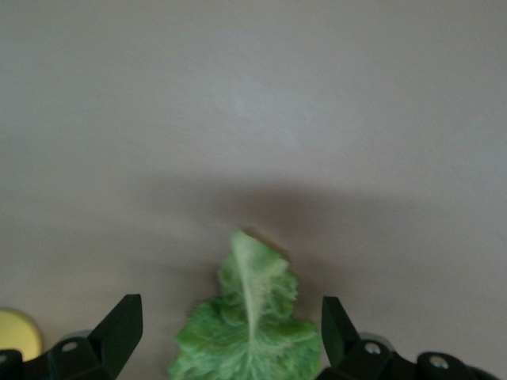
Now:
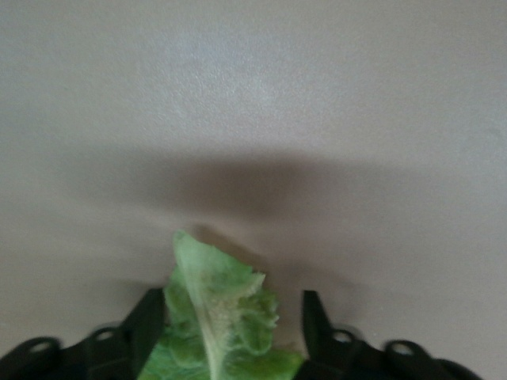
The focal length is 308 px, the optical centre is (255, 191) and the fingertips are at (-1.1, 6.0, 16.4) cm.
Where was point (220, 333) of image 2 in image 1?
[257, 300]
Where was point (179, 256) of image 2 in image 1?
[233, 245]
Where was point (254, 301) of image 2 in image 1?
[281, 279]
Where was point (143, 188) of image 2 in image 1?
[208, 201]
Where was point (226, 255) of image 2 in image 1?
[264, 245]
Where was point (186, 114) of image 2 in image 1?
[239, 152]
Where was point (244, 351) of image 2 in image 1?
[272, 315]
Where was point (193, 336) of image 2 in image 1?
[237, 304]
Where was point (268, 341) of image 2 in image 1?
[290, 309]
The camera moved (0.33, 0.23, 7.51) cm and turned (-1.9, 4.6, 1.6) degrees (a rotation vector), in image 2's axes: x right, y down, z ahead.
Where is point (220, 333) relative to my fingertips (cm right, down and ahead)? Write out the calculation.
Same point in image 1: (257, 300)
Lens distortion: small
Without the rotation = (257, 300) rotated by (1.9, -4.6, -1.6) degrees = (235, 289)
Shift in y = 289 - 333 = -44 px
Pixels from centre = 289 - 191 = 98 px
Depth = (focal length * move down - pixels from centre * move ahead) / shift = (308 * 0.23 - 98 * 7.51) / (-44) = (70.84 - 735.98) / (-44) = -665.14 / (-44) = 15.1 cm
Right of the camera = (x - centre x) * depth / focal length = (220 - 255) * 15.1 / 308 = -1.7 cm
Down from the camera = (y - centre y) * depth / focal length = (333 - 191) * 15.1 / 308 = 7.0 cm
From the fingertips = (right, down, depth) - fingertips = (-1.7, 7.0, 15.1) - (-1.1, 6.0, 16.4) = (-0.6, 1.0, -1.3) cm
Between the fingers? yes
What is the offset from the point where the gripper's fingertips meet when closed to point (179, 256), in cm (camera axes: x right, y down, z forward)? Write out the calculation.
Same point in image 1: (233, 245)
Lens distortion: small
Without the rotation = (233, 245) rotated by (1.9, -4.6, -1.6) degrees = (210, 236)
Shift in x = 210 - 179 = 31 px
Pixels from centre = 210 - 255 = -45 px
Depth = (focal length * move right - pixels from centre * move ahead) / shift = (308 * 0.33 - (-45) * 7.51) / 31 = (101.64 - (-337.95)) / 31 = 439.59 / 31 = 14.2 cm
Right of the camera = (x - centre x) * depth / focal length = (179 - 255) * 14.2 / 308 = -3.5 cm
Down from the camera = (y - centre y) * depth / focal length = (256 - 191) * 14.2 / 308 = 3.0 cm
From the fingertips = (right, down, depth) - fingertips = (-3.5, 3.0, 14.2) - (-1.1, 6.0, 16.4) = (-2.4, -3.0, -2.2) cm
Between the fingers? no
